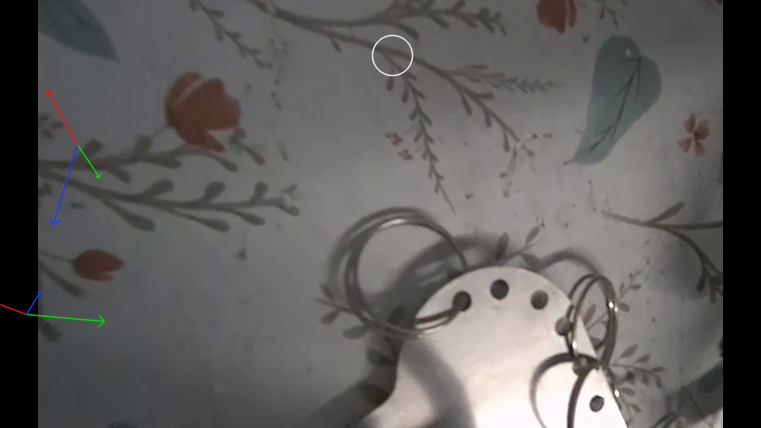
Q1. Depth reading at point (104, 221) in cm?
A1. ~11.7 cm

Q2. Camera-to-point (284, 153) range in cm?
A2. ~12.4 cm

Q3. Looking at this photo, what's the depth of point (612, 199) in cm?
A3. ~13.8 cm

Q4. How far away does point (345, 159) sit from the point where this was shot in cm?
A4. ~12.6 cm

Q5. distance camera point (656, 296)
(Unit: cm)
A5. ~14.0 cm

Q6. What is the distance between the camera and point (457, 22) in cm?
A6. ~13.2 cm

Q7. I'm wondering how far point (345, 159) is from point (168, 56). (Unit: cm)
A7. ~3.2 cm

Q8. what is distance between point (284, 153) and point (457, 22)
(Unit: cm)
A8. ~4.5 cm

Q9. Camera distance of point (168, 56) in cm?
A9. ~12.1 cm

